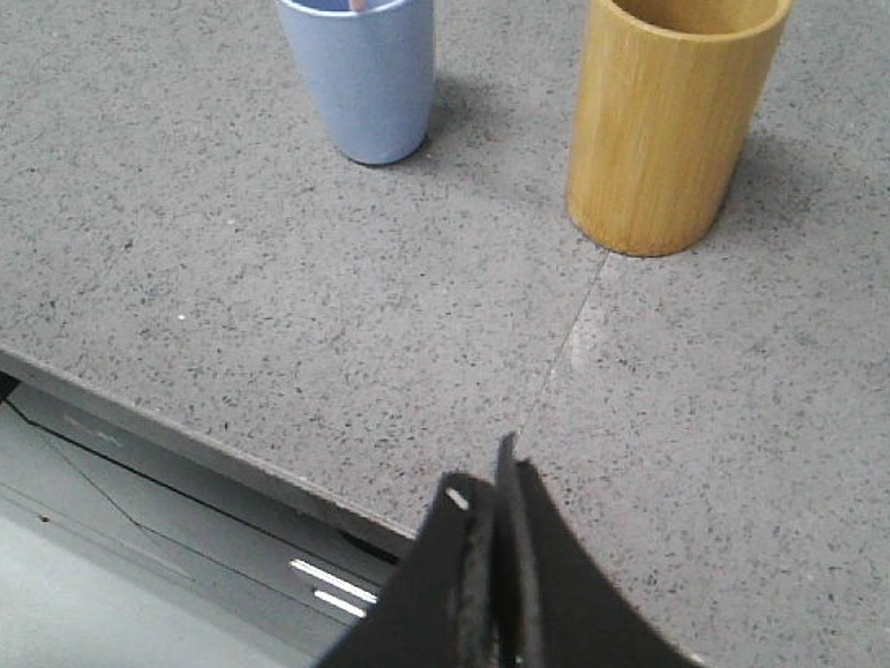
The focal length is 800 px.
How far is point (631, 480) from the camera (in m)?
0.341
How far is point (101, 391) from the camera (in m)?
0.373
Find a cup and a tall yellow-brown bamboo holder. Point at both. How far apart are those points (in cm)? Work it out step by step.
Cup: pixel (363, 62), depth ≈ 37.9 cm
Tall yellow-brown bamboo holder: pixel (688, 15), depth ≈ 37.3 cm
Difference across the image ≈ 15.3 cm
Depth difference = 37.9 - 37.3 = 0.6 cm
Straight-line distance = √(difference across the image² + depth difference²) = √(15.3² + 0.6²) = 15.3 cm
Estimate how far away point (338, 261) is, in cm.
41.4
